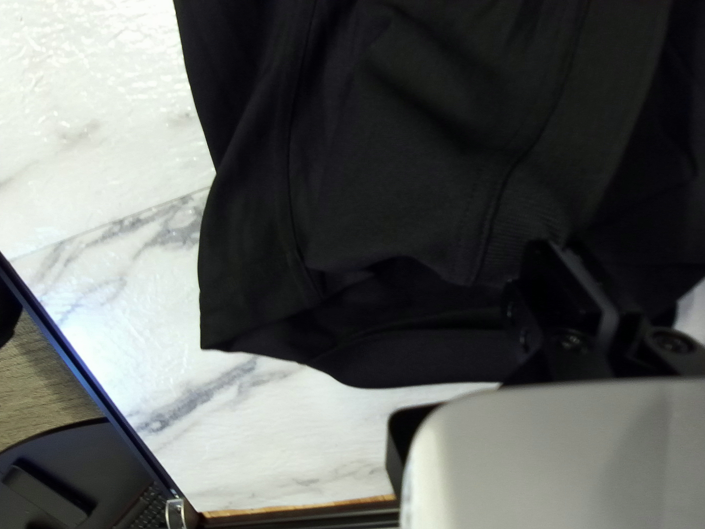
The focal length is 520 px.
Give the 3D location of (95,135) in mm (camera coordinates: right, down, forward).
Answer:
(-147, -74, 294)

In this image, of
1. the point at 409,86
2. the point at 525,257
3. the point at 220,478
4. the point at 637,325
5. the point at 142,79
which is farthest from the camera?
the point at 220,478

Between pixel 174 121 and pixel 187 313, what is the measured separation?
12.9 cm

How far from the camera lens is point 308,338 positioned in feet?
0.986

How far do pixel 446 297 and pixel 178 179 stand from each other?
0.168 m

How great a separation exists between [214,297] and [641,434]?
0.803ft

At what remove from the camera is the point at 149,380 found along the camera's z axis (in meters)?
0.384

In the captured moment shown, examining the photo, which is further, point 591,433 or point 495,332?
point 495,332

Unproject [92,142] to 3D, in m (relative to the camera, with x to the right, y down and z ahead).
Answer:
(-0.150, -0.070, 0.296)

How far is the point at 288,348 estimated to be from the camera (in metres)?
0.296

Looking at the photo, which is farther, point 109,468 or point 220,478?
point 109,468

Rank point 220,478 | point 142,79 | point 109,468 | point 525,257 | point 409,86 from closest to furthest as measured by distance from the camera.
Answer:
point 525,257, point 409,86, point 142,79, point 220,478, point 109,468

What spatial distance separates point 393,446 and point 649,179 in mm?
196

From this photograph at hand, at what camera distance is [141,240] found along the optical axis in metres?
0.324

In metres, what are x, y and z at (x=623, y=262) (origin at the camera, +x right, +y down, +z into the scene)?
(0.125, -0.001, 0.239)

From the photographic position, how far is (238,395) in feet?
1.235

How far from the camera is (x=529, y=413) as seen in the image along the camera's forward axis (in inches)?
2.88

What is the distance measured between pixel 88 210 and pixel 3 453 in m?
0.712

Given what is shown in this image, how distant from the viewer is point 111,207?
1.036ft

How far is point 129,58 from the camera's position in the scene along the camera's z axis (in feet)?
0.882

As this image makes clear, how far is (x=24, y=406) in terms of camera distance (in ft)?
6.164

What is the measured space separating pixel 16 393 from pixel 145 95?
2.001m
